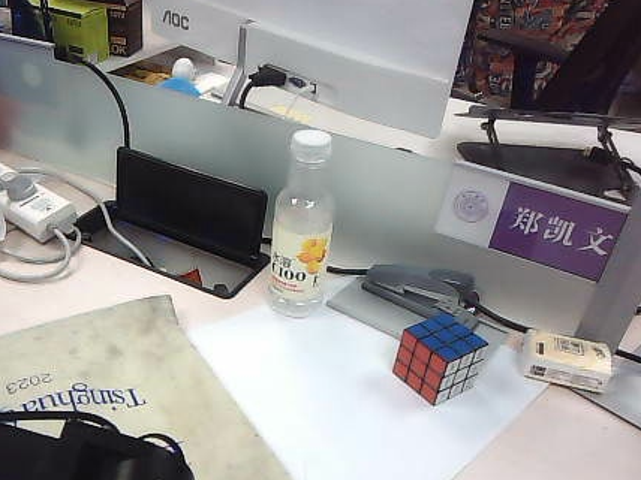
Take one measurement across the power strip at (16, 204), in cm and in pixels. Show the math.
Physical size ~ 6.3 cm
Opposite edges: (6, 219), (32, 181)
Size in the image = sqrt((32 - 6)**2 + (219 - 181)**2) = 46 px
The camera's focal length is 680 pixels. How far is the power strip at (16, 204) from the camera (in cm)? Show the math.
Depth = focal length * physical size / size in the image = 680 * 6.3 / 46 = 93.1 cm
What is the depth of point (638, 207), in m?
0.63
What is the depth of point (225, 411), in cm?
62.3
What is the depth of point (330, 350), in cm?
73.1
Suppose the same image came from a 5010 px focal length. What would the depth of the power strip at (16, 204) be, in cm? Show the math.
Depth = focal length * physical size / size in the image = 5010 * 6.3 / 46 = 686.2 cm
